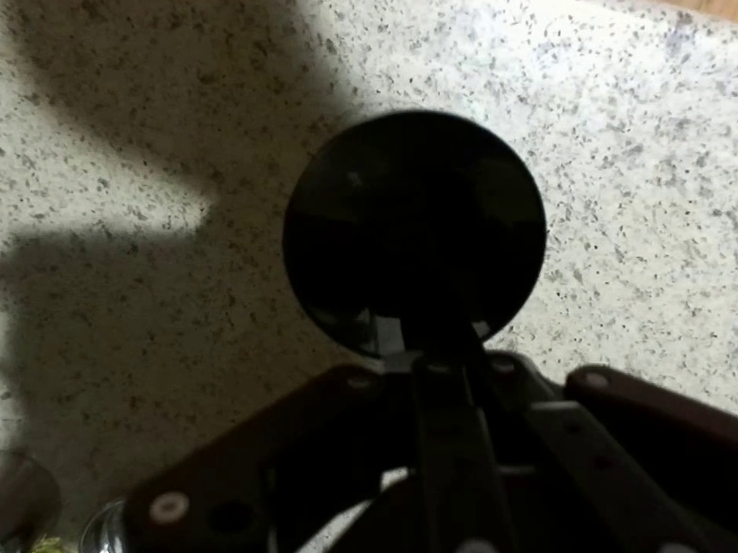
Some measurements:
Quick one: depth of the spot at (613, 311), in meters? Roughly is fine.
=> Around 0.40 meters.
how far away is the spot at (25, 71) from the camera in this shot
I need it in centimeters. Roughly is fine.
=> Around 35 centimeters.
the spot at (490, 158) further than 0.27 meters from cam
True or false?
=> False.
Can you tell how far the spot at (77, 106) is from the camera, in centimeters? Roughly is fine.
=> Around 36 centimeters.
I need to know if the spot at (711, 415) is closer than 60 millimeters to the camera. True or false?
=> False.
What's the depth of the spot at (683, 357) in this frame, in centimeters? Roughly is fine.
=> Around 41 centimeters.
